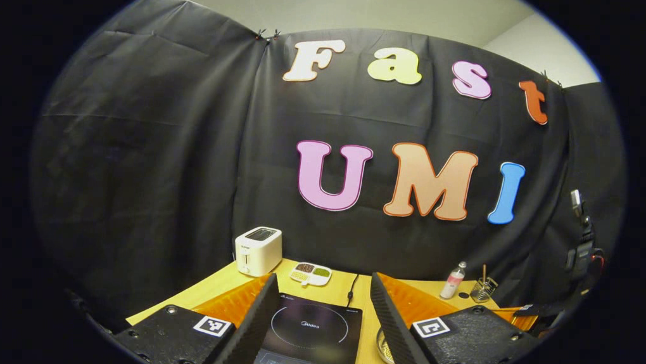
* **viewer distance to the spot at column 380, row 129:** 721 millimeters.
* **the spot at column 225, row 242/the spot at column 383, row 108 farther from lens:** The spot at column 225, row 242.
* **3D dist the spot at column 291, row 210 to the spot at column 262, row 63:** 857 millimeters.
